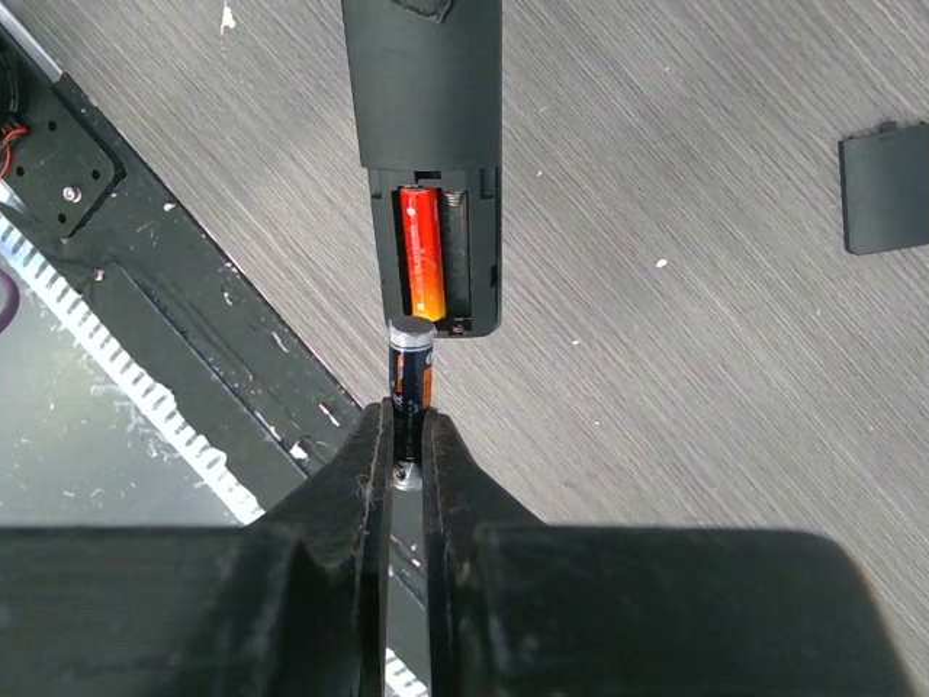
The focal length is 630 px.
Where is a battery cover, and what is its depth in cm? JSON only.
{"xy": [890, 160], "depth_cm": 29.1}
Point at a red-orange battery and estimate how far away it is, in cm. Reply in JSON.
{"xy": [420, 199], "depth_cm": 17.3}
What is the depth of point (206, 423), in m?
0.423
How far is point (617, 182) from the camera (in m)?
0.327
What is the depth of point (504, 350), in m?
0.365
